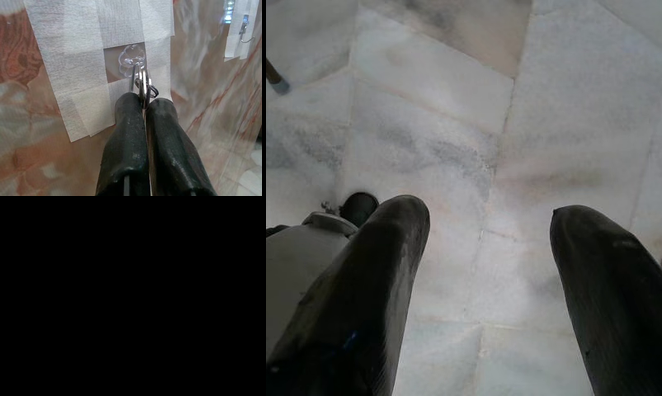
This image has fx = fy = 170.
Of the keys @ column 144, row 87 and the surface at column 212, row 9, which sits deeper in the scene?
the surface at column 212, row 9
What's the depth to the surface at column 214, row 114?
roughly 241 millimetres
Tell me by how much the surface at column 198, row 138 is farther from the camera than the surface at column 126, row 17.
roughly 127 millimetres
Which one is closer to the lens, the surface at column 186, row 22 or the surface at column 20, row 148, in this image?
the surface at column 20, row 148
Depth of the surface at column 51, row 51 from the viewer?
roughly 82 millimetres
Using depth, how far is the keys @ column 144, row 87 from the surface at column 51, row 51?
roughly 56 millimetres
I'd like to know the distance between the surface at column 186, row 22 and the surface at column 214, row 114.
roughly 153 millimetres
